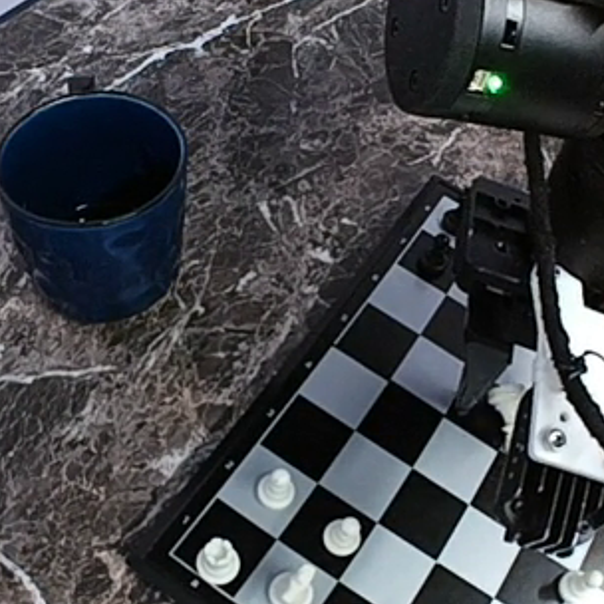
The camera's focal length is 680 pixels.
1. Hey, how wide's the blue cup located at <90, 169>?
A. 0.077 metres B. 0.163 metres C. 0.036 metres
A
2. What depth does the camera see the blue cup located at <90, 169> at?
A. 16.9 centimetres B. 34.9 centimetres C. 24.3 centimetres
B
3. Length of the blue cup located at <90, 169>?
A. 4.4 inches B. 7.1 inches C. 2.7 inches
A
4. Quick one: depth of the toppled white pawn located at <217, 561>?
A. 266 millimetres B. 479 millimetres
A
